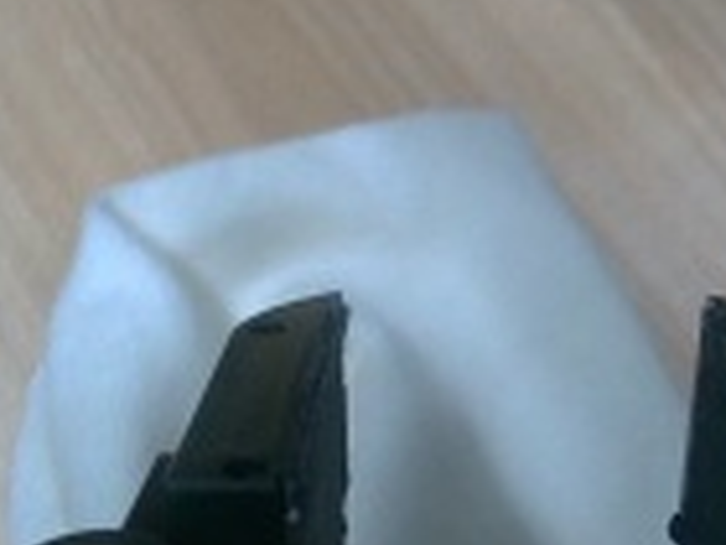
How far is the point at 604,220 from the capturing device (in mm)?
167

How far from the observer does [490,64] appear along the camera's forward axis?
17.5cm

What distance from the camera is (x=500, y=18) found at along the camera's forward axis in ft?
0.58

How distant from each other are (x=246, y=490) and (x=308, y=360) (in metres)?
0.02

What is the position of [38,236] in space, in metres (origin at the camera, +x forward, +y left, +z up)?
(0.163, 0.046, 0.005)

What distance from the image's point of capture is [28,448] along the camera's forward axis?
147 millimetres

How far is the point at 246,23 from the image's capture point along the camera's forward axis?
6.94 inches

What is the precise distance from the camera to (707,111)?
0.570 feet

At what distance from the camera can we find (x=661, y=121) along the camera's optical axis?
173mm

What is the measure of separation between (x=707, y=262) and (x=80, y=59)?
9.8 centimetres

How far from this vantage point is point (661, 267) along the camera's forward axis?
164 millimetres

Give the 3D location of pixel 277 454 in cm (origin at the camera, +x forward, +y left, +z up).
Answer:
(7.6, 0.6, -1.2)

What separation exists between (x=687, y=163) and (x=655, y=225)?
0.039 feet

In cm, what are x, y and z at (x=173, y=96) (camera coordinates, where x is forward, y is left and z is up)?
(17.2, 2.8, 2.6)

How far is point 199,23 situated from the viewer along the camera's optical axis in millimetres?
176

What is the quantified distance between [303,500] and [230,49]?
0.361 feet
